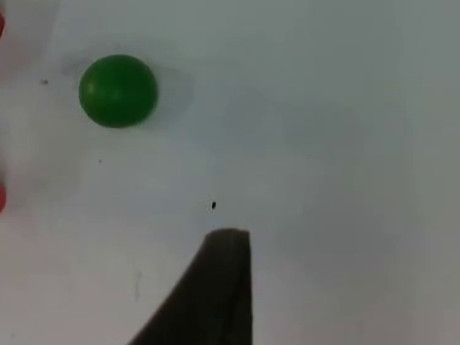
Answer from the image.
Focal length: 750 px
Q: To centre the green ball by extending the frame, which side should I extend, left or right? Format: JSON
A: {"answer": "left"}
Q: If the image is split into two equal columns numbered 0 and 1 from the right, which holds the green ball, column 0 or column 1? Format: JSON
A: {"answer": "column 1"}
